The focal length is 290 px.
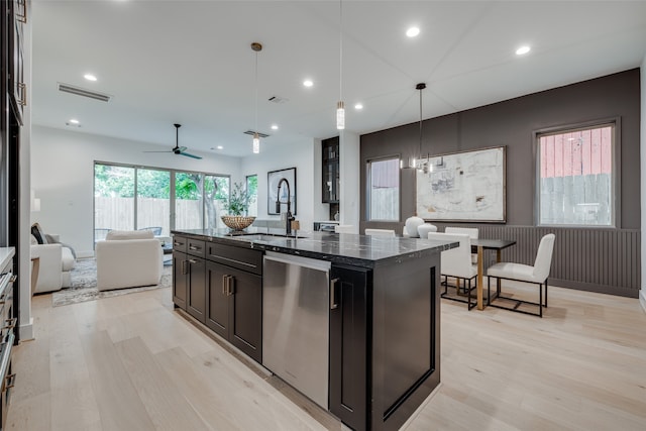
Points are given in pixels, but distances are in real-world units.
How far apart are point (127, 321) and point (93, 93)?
3399mm

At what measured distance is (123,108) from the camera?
15.8 feet

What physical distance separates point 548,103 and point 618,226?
185 centimetres

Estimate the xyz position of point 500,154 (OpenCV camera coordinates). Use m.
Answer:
(2.75, -0.94, 4.51)

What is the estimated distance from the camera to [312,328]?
1.54m

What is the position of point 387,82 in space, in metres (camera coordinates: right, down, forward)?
(0.84, -1.75, 3.80)

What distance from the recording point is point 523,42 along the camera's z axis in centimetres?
292

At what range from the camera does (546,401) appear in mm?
1647

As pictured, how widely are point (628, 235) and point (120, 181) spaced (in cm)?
934

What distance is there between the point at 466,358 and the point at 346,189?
14.5ft

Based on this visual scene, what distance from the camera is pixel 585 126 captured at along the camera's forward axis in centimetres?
380

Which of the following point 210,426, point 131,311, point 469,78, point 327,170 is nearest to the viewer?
point 210,426

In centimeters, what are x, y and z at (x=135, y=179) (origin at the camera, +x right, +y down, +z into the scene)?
(-466, -91, 722)

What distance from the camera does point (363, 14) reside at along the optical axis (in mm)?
2498

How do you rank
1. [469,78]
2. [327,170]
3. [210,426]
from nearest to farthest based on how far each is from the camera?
1. [210,426]
2. [469,78]
3. [327,170]

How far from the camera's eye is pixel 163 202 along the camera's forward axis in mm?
7664

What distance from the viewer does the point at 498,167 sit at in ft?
14.9

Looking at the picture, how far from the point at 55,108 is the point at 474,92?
22.0 feet

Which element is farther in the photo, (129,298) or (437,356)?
(129,298)

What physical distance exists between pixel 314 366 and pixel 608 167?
4.52 m

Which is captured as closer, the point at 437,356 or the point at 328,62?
the point at 437,356

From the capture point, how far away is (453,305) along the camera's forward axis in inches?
131
